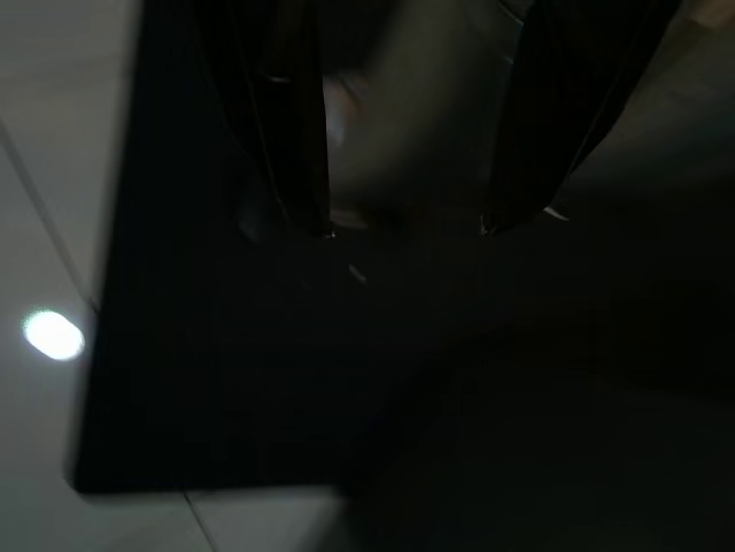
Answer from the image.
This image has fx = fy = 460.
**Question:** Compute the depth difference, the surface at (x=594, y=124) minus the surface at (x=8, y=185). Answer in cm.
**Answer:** -44.7cm.

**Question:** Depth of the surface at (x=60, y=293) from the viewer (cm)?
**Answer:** 54.7cm.

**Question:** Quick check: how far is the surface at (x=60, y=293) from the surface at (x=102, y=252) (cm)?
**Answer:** 7.0cm.

